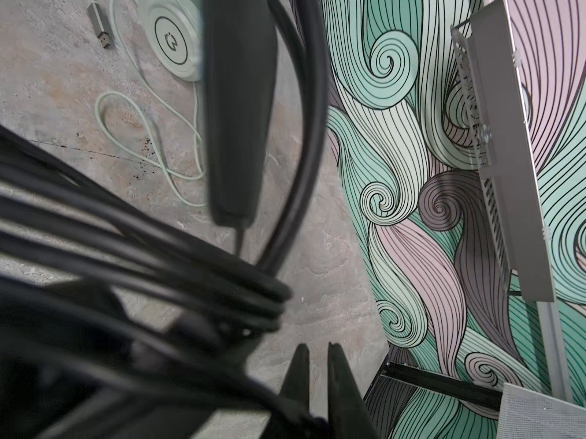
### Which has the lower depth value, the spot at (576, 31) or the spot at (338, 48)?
the spot at (576, 31)

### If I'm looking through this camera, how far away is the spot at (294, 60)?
around 9.7 cm

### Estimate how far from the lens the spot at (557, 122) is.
around 36.6 cm

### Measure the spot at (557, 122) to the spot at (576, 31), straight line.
around 12.2 cm

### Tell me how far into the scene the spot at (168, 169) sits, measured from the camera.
around 37.1 cm

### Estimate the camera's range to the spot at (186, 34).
around 33.6 cm

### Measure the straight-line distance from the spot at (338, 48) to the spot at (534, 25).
around 37.4 cm

